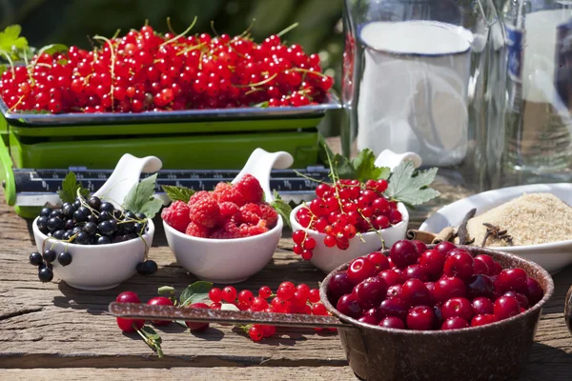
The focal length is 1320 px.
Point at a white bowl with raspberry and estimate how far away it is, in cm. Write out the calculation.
Location: (228, 224)
Edge pixels: (187, 270), (291, 156)
Size in pixels = sqrt((291 - 187)^2 + (270 - 156)^2) = 154 px
Physical size ≈ 10.5 cm
Distance from the camera = focal length * physical size / size in pixels = 1320 * 10.5 / 154 = 90.0 cm
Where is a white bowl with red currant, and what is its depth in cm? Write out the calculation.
Location: (360, 209)
Edge pixels: (296, 252), (419, 163)
Size in pixels = sqrt((419 - 296)^2 + (252 - 163)^2) = 152 px
Physical size ≈ 10.7 cm
Distance from the camera = focal length * physical size / size in pixels = 1320 * 10.7 / 152 = 92.9 cm
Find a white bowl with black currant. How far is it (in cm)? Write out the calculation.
Location: (99, 230)
Edge pixels: (42, 281), (159, 168)
Size in pixels = sqrt((159 - 42)^2 + (281 - 168)^2) = 163 px
Physical size ≈ 11.1 cm
Distance from the camera = focal length * physical size / size in pixels = 1320 * 11.1 / 163 = 89.9 cm
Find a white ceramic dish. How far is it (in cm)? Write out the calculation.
Location: (111, 254)
Edge pixels: (78, 288), (148, 156)
Size in pixels = sqrt((148 - 78)^2 + (288 - 156)^2) = 149 px
Physical size ≈ 10.1 cm
Distance from the camera = focal length * physical size / size in pixels = 1320 * 10.1 / 149 = 89.5 cm
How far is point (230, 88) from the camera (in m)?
1.044
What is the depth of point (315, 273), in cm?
93.7
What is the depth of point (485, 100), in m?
1.077
